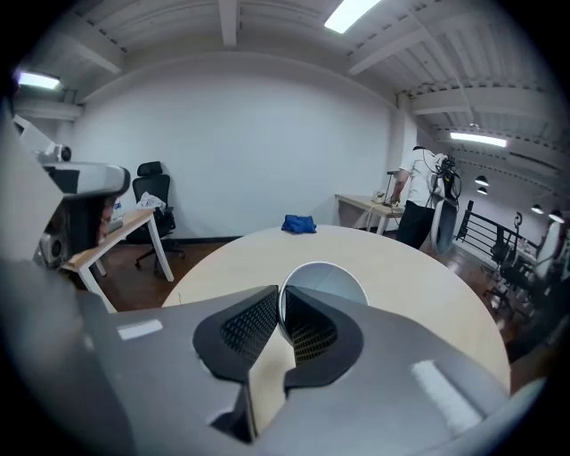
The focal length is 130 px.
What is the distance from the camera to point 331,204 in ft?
6.773

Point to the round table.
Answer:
[419, 286]

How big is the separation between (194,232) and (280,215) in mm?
1287

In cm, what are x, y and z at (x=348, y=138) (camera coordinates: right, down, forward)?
(94.5, -127.5, 170.7)

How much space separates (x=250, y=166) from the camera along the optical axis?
160.6 centimetres

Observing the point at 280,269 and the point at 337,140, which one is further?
the point at 337,140

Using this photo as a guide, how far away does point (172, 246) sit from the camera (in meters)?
1.621

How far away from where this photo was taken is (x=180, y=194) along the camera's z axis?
4.935 feet

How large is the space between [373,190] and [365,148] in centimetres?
76.3

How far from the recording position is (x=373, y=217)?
240.5cm

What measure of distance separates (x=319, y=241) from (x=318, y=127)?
5.689 feet

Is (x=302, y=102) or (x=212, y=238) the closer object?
(x=302, y=102)

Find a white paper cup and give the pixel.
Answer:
(327, 284)

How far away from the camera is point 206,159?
4.724ft

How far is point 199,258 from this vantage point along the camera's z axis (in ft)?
4.961

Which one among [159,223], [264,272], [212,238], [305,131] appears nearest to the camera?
[264,272]

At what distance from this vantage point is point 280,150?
1600 millimetres

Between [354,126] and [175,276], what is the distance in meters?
3.074

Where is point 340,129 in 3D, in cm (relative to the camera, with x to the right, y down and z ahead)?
(79.8, -136.1, 163.2)
